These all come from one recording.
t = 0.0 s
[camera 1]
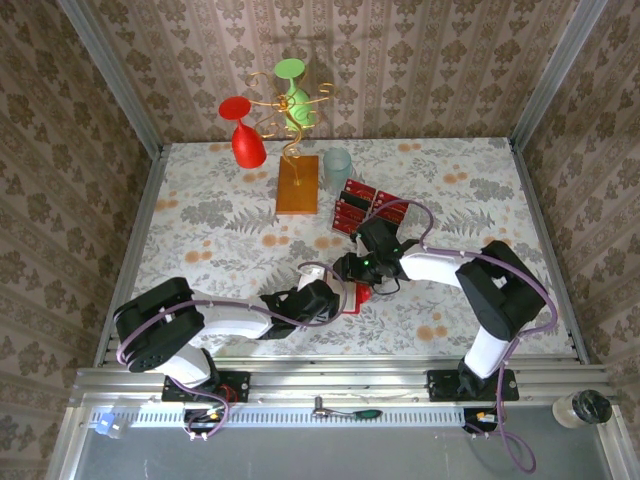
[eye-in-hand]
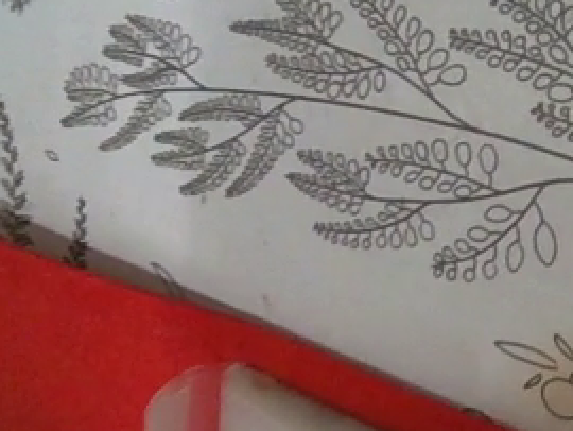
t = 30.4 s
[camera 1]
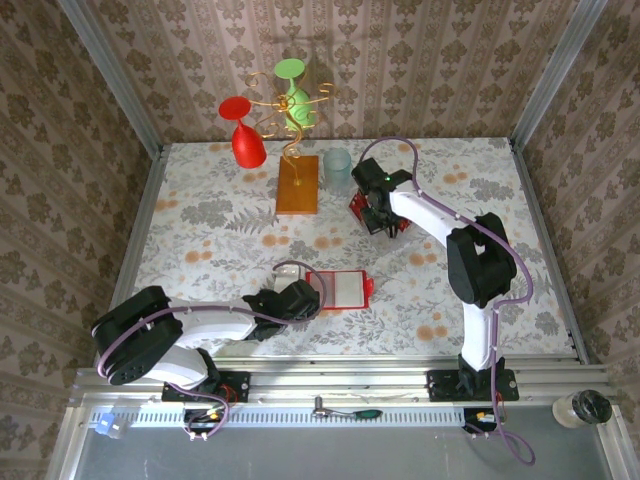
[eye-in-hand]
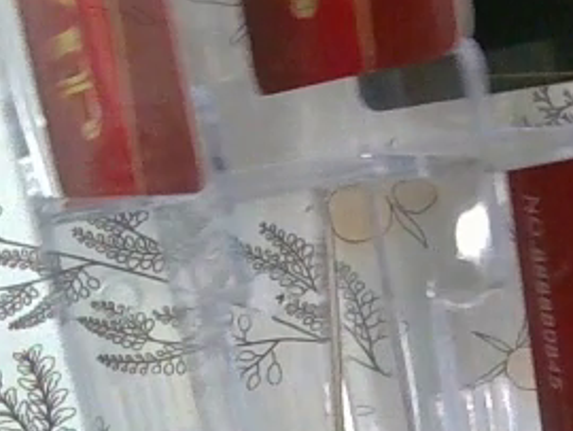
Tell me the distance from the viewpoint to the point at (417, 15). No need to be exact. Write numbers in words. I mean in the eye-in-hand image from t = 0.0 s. ten centimetres
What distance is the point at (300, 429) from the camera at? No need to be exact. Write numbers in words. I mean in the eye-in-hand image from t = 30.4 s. sixteen centimetres
